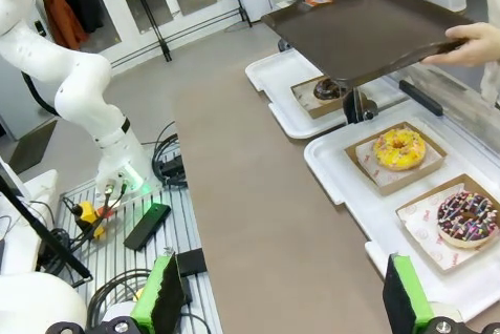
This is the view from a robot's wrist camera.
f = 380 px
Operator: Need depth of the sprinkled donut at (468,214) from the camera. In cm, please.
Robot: 49.5 centimetres
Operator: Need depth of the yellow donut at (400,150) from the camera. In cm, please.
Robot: 65.2 centimetres
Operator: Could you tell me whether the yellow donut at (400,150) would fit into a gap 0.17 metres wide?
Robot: yes
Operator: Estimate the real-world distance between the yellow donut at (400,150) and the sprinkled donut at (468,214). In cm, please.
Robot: 19.2 centimetres
